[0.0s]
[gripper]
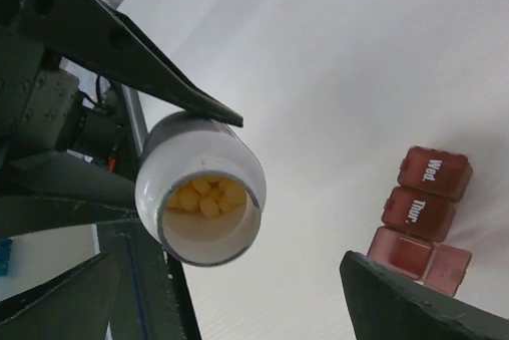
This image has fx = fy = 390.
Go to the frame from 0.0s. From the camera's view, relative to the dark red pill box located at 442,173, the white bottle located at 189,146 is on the left.
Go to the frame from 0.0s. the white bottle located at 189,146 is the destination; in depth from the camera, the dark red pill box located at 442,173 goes closer
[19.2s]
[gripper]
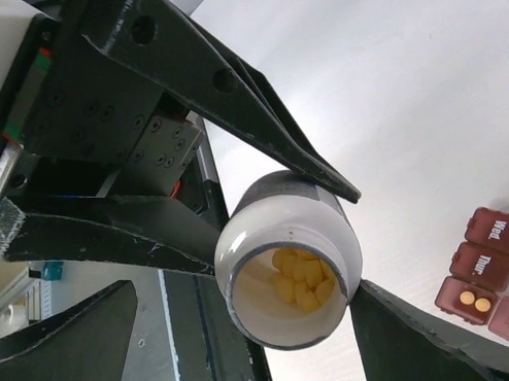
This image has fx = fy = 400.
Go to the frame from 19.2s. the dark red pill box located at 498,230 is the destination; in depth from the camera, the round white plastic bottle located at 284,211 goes farther
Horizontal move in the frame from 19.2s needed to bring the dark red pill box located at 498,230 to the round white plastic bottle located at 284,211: left.
